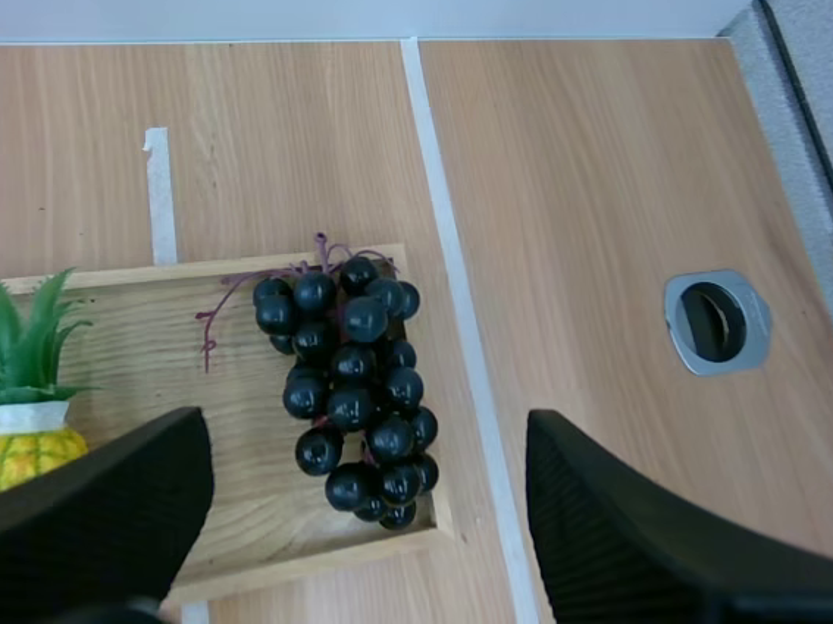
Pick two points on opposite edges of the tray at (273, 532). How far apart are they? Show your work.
Actual span ≈ 16.1 cm
Edges: (214, 261), (288, 578)
Span in the image = √((288 - 214)² + (578 - 261)²) = 326 px
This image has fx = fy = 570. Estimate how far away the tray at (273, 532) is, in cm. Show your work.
Distance = focal length · actual span / span in the image = 570 · 16.1 / 326 = 28.2 cm
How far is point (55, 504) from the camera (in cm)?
7.1
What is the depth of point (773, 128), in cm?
42.9
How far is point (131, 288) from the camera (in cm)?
29.3
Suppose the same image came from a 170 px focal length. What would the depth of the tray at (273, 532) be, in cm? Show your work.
Distance = focal length · actual span / span in the image = 170 · 16.1 / 326 = 8.4 cm
